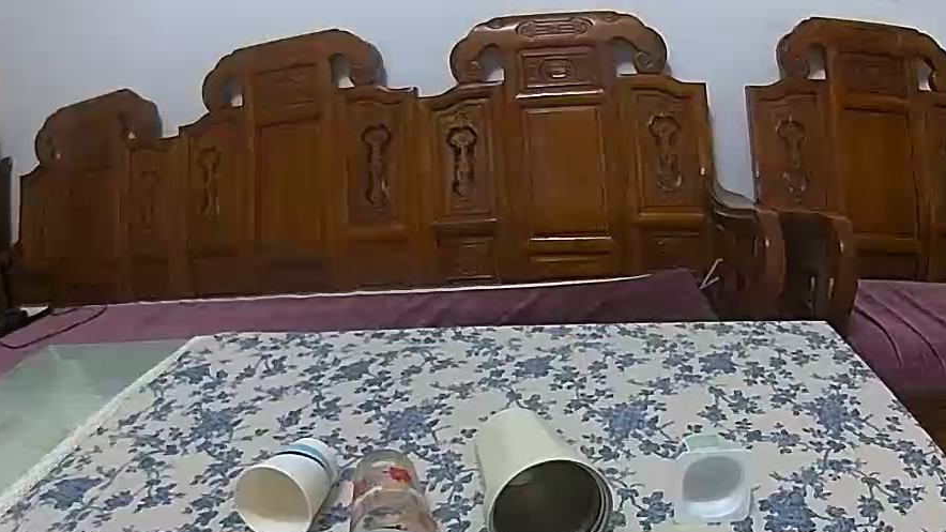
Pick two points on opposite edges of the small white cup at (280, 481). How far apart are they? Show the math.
Physical size ≈ 6.6 cm
Edges: (253, 465), (322, 508)
Size in the image = √((322 - 253)² + (508 - 465)²) = 81 px
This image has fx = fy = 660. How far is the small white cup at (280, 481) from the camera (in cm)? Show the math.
Distance = focal length × physical size / size in the image = 660 × 6.6 / 81 = 53.8 cm
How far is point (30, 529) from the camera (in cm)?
53.9
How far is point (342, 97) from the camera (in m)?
1.58
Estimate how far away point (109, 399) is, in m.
0.84
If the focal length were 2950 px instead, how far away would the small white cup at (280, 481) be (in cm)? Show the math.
Distance = focal length × physical size / size in the image = 2950 × 6.6 / 81 = 240.4 cm
